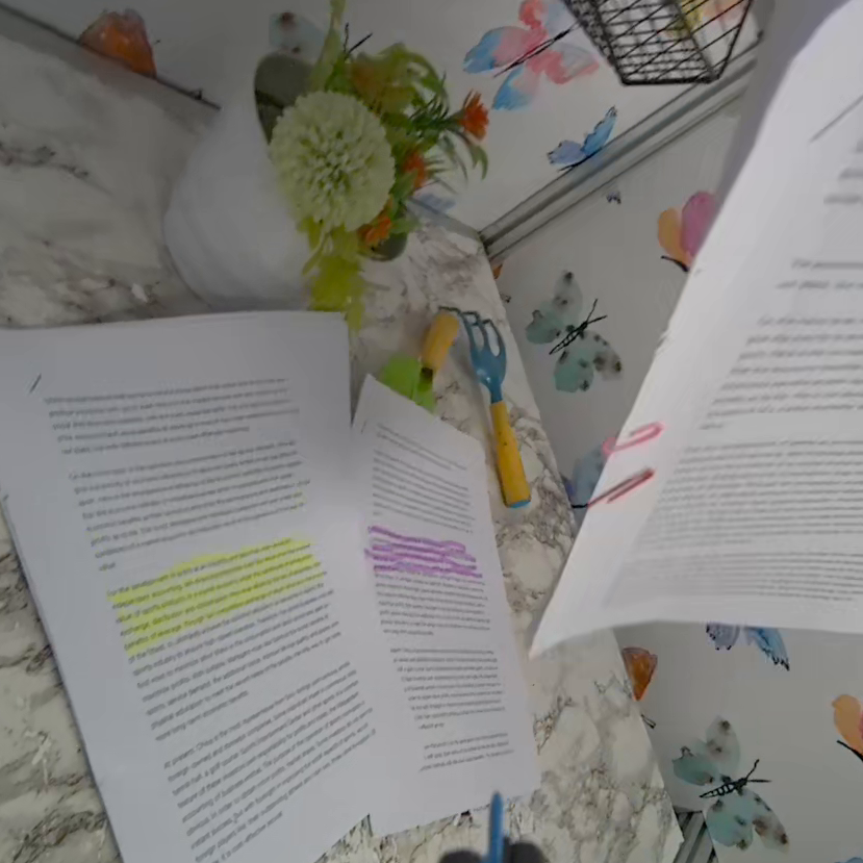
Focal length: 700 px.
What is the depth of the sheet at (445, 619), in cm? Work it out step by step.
True size ≈ 30.7 cm
Edge pixels: (436, 418), (455, 813)
Size in pixels = sqrt((455 - 436)^2 + (813 - 418)^2) = 395 px
Depth = focal length * true size / size in pixels = 700 * 30.7 / 395 = 54.4 cm
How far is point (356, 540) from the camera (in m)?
0.508
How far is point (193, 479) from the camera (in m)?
0.410
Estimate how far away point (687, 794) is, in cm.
86.6
